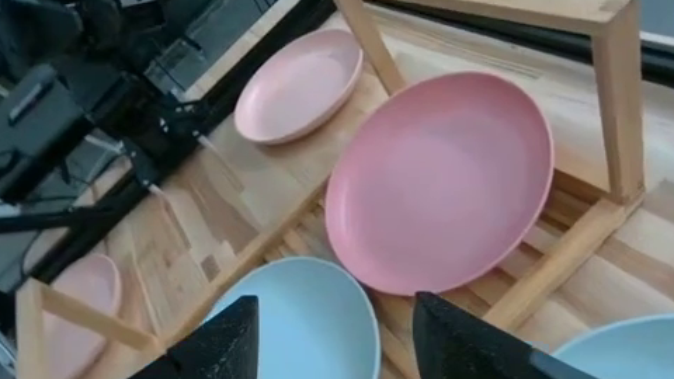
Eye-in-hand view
**How wide should I open the fingers to get around the pink plate at (443, 173) (mm)? Digits only.**
188

**Give me the range from the camera to the pink plate at (443, 173). Measure in mm. Digits only.**
384

